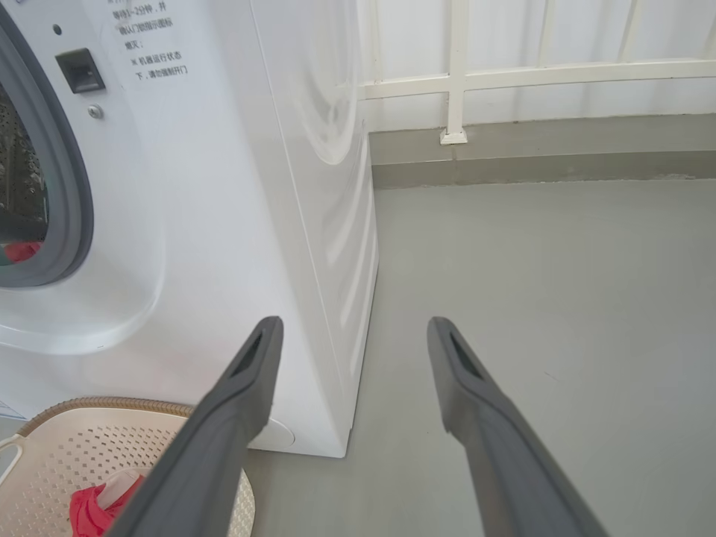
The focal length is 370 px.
How far is the point at (30, 62) from where the picture was taken in mm? -> Somewhere near 194 millimeters.
what depth is the point at (642, 74) at
I need it in mm. -> I'd estimate 872 millimeters.
So is the point at (321, 324) further from the camera than 100 millimeters, would you say? -> yes
